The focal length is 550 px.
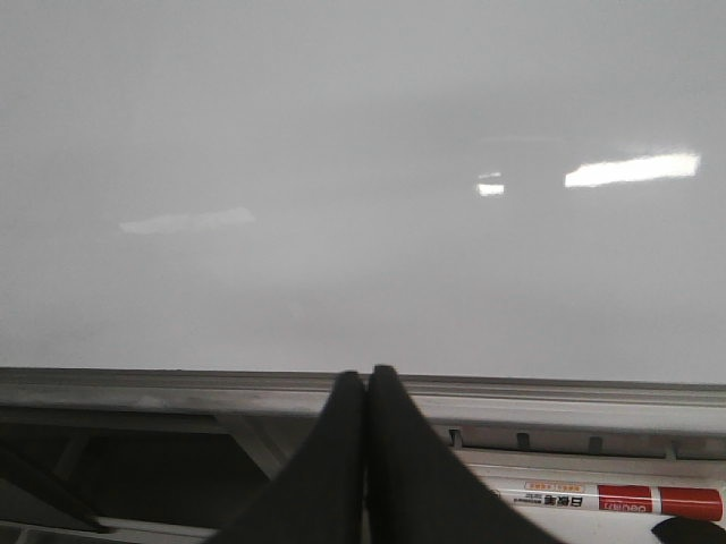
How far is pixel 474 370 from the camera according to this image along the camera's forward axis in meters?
0.227

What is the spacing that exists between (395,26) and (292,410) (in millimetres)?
165

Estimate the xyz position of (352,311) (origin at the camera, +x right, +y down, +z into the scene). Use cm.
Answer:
(-0.6, 2.1, 23.3)

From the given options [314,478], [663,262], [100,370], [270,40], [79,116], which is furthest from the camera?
[100,370]

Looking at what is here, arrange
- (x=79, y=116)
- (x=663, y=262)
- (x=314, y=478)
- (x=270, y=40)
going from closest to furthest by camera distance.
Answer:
(x=314, y=478) → (x=663, y=262) → (x=270, y=40) → (x=79, y=116)

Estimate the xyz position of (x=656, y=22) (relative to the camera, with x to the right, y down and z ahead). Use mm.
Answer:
(95, -79, 185)

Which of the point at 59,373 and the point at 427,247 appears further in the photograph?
the point at 59,373

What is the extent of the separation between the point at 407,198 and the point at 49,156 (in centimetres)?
16.9

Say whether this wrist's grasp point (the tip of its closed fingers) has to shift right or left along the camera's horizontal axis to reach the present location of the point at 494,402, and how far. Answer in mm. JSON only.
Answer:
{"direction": "right", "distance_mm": 51}

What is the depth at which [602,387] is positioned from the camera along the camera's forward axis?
21.5cm

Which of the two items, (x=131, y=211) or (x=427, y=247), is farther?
(x=131, y=211)

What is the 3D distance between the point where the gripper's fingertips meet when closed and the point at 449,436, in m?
0.249

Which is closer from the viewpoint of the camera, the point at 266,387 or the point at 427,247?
the point at 427,247

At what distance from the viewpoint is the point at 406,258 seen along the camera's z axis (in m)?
0.223

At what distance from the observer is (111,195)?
0.253 m

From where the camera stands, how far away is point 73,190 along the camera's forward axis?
259mm

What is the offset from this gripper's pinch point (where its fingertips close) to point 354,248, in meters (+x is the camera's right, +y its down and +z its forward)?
(-0.006, -0.037, 0.111)

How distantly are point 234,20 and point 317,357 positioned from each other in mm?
143

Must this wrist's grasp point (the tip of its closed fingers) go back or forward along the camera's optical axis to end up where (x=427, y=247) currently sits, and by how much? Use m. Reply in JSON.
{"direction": "forward", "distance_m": 0.103}

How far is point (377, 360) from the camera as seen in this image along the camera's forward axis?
23.4 centimetres

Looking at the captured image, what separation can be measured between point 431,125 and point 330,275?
0.074 metres

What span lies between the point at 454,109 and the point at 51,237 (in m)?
0.198

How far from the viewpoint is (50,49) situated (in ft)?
0.814

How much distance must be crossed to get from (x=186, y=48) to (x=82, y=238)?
102 millimetres

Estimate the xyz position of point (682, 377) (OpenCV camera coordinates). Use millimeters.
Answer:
(116, 43, 206)

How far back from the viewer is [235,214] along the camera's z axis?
0.239 meters

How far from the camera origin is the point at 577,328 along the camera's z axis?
0.211m
